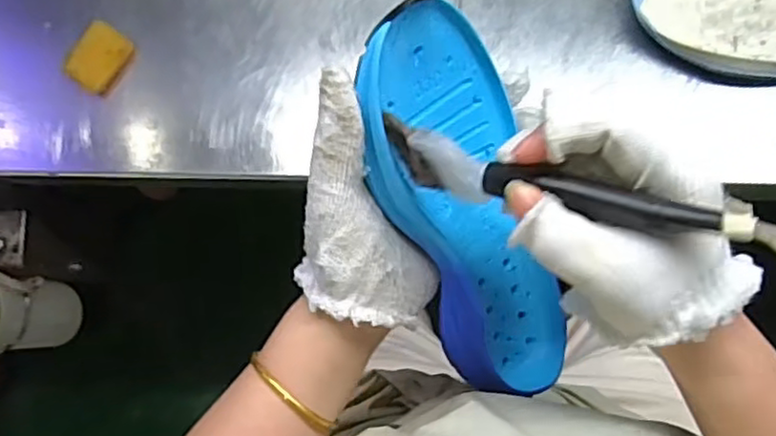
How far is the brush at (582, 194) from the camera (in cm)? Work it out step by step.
Edge pixels: (391, 139), (757, 236)
Actual size across the line of sight ≈ 15.8 cm
Size in the image = √((757 - 391)² + (236 - 139)²) = 379 px
Focal length ≈ 670 px
Distance = focal length × actual size / size in the image = 670 × 15.8 / 379 = 27.9 cm
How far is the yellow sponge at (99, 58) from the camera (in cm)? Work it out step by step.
Edge pixels: (118, 30), (78, 86)
Actual size across the line of sight ≈ 5.4 cm
Size in the image = √((118 - 78)² + (86 - 30)²) = 69 px
Distance = focal length × actual size / size in the image = 670 × 5.4 / 69 = 52.4 cm
